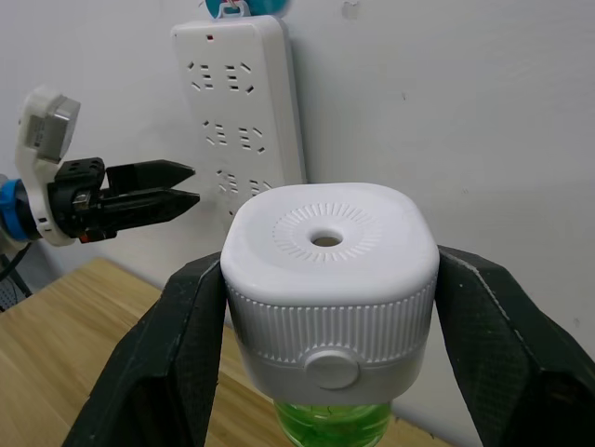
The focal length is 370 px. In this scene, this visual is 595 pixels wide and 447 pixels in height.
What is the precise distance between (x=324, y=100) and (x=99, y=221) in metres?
0.195

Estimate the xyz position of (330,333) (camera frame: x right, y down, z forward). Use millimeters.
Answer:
(8, 24, 80)

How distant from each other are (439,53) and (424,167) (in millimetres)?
66

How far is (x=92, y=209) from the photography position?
279mm

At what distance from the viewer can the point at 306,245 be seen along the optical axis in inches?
3.70

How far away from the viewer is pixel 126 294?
0.563 m

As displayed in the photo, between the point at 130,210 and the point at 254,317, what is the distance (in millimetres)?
238

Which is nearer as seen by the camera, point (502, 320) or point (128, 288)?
point (502, 320)

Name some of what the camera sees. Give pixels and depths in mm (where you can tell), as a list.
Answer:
- green liquid bottle (329, 426): 100 mm
- mosquito repellent heater (327, 244)

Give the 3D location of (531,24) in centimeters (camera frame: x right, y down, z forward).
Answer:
(10.9, -9.2, 16.7)

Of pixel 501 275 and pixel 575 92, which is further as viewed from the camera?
pixel 575 92

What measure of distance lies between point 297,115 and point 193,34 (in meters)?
0.088

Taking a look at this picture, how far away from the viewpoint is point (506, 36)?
6.85 inches

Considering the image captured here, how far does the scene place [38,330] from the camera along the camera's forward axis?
0.516 m

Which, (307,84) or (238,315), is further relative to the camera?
(307,84)

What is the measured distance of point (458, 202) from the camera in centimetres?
22.6

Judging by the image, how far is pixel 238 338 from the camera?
0.308 feet

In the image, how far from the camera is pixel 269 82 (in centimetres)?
22.5
